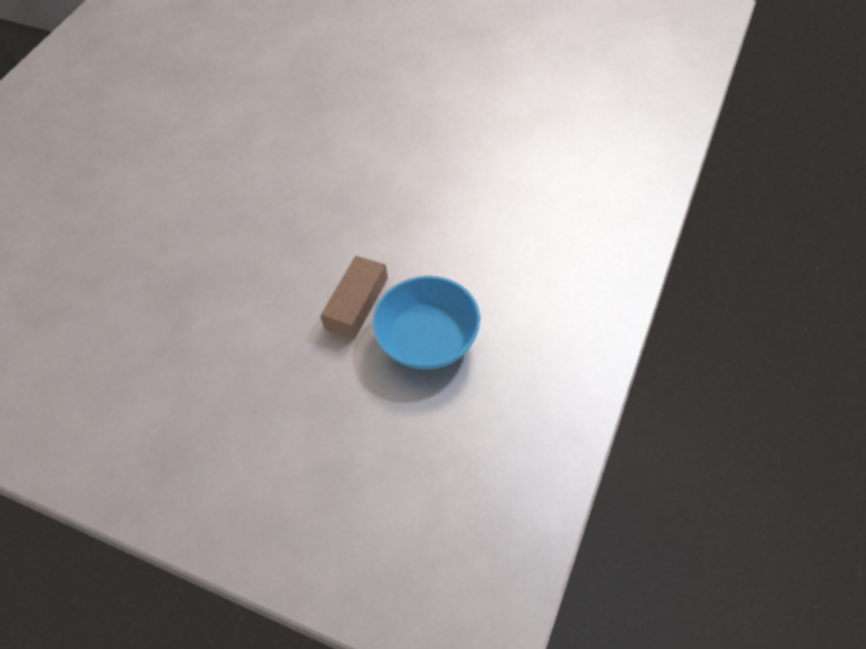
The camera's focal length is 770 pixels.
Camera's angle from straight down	34°
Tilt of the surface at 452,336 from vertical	90°
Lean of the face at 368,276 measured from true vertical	89°
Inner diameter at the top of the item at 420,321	77 mm
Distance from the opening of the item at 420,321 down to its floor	20 mm
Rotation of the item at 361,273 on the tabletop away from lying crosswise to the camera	68°
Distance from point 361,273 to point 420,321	62 mm
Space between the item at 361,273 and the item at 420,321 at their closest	13 mm
